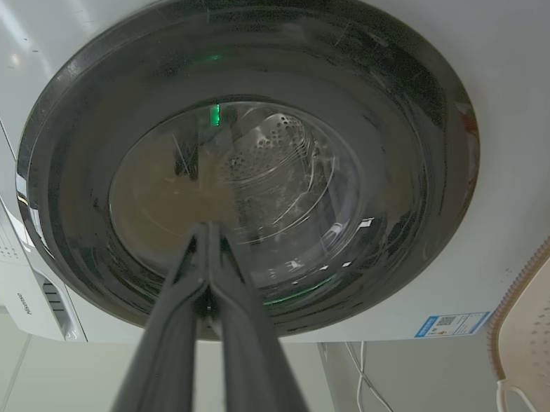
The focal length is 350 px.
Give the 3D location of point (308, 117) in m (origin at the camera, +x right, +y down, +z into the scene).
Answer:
(0.030, -0.084, 0.343)

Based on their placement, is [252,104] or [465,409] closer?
[252,104]

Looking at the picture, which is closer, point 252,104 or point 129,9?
point 129,9

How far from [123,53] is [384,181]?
293 millimetres

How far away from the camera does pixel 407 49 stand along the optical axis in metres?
0.318

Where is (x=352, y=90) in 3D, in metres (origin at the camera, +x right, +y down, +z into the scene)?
(0.065, -0.101, 0.321)

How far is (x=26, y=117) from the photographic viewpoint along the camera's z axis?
30.8cm

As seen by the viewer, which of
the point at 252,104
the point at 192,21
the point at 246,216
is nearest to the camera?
the point at 192,21

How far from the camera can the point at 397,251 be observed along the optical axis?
0.464 metres

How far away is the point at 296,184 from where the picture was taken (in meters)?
0.457

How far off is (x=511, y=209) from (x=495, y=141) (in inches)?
4.73

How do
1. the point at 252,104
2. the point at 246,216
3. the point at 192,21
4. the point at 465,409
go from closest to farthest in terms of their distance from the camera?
1. the point at 192,21
2. the point at 252,104
3. the point at 246,216
4. the point at 465,409

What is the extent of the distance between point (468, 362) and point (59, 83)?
2.748 feet

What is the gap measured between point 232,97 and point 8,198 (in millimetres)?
309

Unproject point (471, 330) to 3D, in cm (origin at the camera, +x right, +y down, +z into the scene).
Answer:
(33.8, 21.8, 67.0)

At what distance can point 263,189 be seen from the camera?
1.510 ft

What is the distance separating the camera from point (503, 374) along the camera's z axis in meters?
0.501

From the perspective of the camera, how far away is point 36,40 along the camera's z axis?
0.275 meters

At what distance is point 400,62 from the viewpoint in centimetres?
31.5

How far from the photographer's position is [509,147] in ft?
1.460

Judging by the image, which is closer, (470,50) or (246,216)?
(470,50)

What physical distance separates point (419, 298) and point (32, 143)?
0.570 m

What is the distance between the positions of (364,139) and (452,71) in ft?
0.314
